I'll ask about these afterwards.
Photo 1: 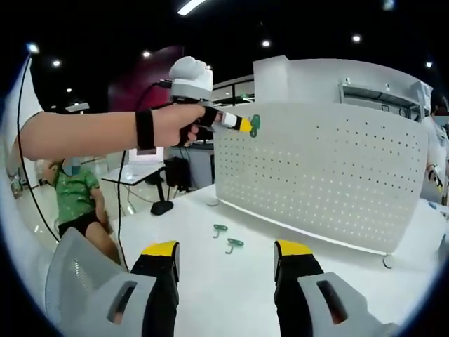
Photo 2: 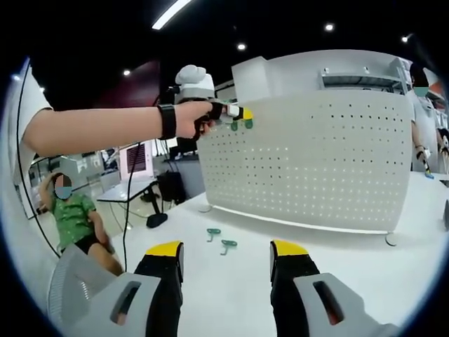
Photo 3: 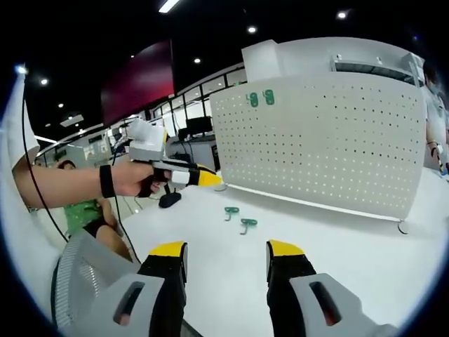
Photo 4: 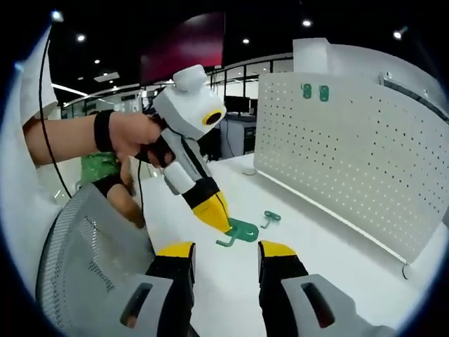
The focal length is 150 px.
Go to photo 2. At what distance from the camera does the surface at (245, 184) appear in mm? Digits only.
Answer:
474
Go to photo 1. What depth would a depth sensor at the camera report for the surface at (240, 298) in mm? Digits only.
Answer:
209
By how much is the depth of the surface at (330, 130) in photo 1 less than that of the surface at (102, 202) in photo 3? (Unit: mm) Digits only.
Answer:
543
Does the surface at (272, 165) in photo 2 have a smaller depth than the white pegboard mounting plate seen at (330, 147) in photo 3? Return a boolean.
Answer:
False
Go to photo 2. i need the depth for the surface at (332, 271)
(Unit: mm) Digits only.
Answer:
199
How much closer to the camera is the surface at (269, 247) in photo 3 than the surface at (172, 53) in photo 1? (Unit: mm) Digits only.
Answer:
2025
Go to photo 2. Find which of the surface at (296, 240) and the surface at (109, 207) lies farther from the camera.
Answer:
surface at (109, 207)
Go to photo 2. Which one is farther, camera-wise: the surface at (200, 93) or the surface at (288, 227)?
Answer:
surface at (288, 227)
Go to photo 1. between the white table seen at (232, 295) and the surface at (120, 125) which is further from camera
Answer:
white table seen at (232, 295)
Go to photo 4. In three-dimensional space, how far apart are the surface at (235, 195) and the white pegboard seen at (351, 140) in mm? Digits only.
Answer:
353
